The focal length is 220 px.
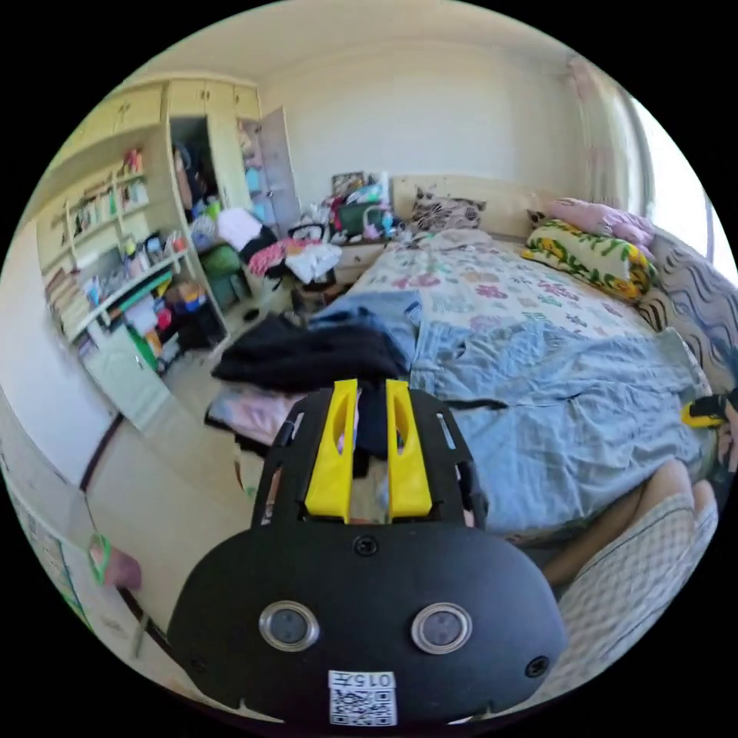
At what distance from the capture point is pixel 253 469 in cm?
32.6

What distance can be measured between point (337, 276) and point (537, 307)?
1731 mm

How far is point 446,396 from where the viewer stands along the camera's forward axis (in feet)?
1.251

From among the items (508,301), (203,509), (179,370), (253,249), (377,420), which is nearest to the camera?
(377,420)

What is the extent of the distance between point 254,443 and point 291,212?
9.676ft

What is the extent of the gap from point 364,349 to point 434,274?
766 mm

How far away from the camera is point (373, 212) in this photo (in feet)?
5.170

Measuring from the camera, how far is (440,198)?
1.413 meters

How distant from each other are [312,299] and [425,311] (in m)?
1.372

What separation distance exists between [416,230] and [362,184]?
784mm

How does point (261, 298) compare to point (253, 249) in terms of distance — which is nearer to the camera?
point (253, 249)

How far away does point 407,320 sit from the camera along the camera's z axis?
49.9 cm

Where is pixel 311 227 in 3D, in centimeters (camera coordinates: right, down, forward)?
(-46.9, -115.8, 139.8)

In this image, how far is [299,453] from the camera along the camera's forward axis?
7.7 centimetres

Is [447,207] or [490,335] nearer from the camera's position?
[490,335]

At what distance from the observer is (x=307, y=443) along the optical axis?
81 mm

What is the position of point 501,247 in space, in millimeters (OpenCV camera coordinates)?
(975, -971, 1280)

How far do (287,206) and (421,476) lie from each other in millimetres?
3155

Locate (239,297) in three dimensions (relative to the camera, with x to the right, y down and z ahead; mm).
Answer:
(-1631, -978, 2251)

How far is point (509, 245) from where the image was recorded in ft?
4.377

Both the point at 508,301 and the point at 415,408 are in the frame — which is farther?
the point at 508,301

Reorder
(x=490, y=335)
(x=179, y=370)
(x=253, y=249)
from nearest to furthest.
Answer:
1. (x=490, y=335)
2. (x=253, y=249)
3. (x=179, y=370)

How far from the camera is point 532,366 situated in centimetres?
39.5
